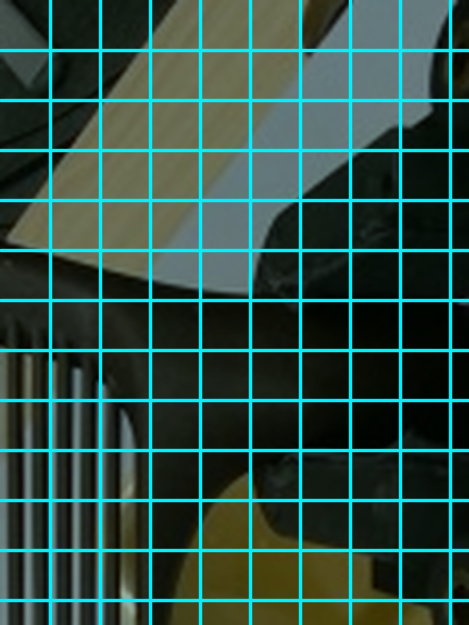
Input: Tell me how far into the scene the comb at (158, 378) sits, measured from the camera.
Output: 93 mm.
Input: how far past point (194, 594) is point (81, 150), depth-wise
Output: 219 mm.
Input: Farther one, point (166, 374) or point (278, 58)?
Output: Point (278, 58).
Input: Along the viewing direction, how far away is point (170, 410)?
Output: 93 mm.
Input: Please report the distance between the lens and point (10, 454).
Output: 95 mm.
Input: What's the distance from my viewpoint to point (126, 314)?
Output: 95 mm.
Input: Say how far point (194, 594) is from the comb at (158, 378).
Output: 123 mm.
